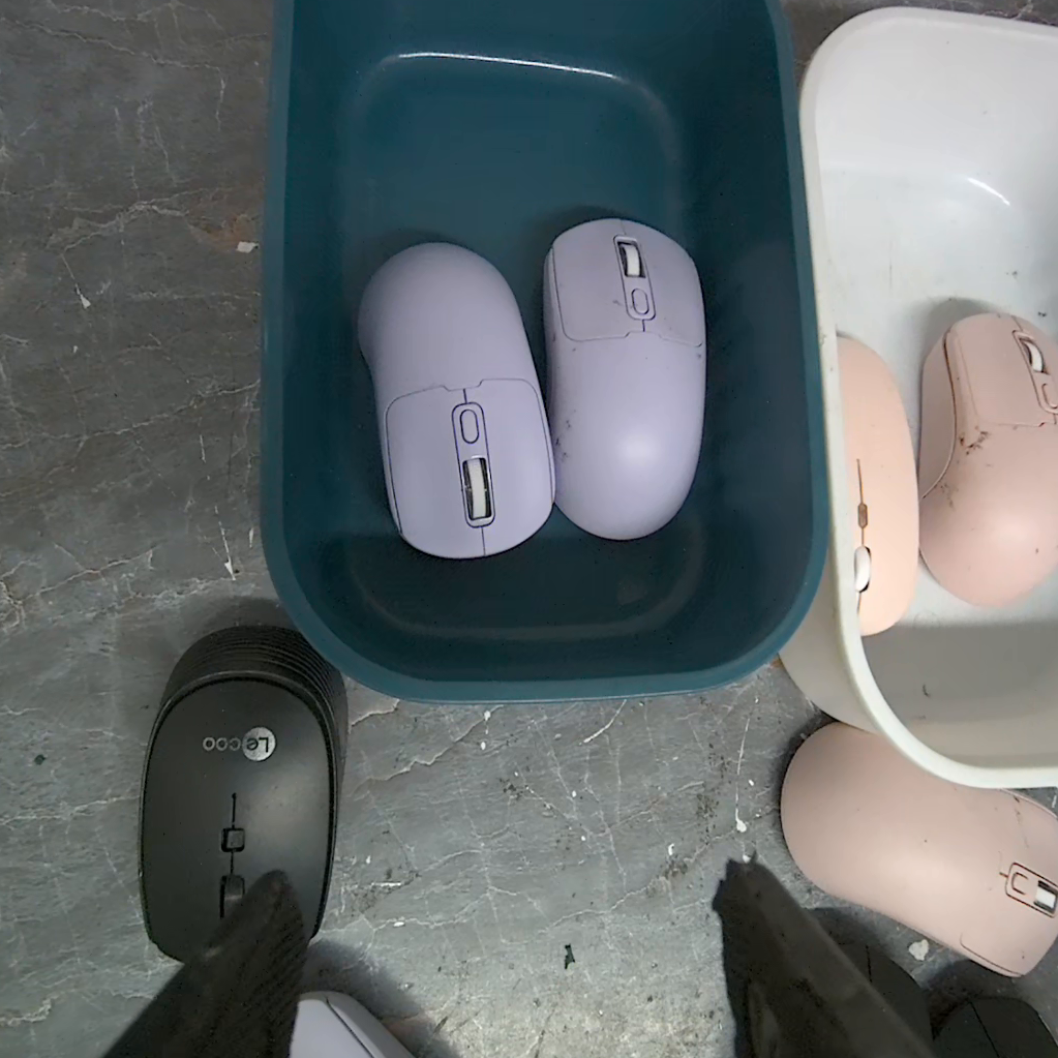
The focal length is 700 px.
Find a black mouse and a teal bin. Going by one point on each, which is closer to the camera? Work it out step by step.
Black mouse: pixel (243, 764), depth ~ 20.9 cm
Teal bin: pixel (519, 87), depth ~ 28.1 cm
Comparison: 20.9 < 28.1
Closer: black mouse
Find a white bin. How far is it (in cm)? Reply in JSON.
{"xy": [1002, 152], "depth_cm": 29.1}
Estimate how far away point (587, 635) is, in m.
0.253
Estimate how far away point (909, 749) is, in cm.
20.5
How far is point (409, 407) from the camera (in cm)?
22.7
